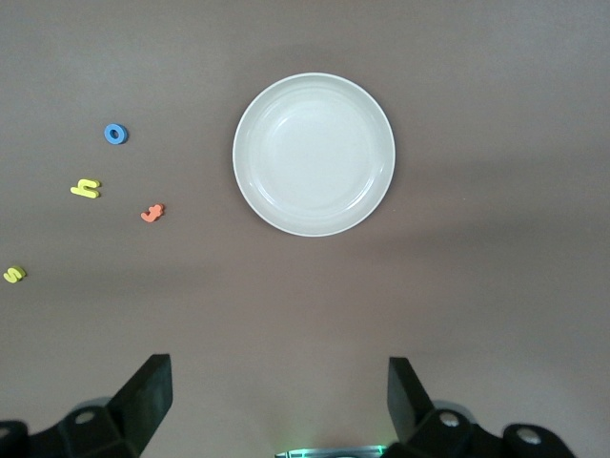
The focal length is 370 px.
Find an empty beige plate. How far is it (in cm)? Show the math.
Position in the image: (314, 155)
Edges: (314, 72), (314, 237)
Span in the image = 237 - 72 = 165 px
Actual span ≈ 20.0 cm
Depth = focal length × actual span / span in the image = 370 × 20.0 / 165 = 44.8 cm
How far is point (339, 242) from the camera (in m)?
0.51
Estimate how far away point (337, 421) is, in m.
0.61
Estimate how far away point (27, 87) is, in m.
0.45
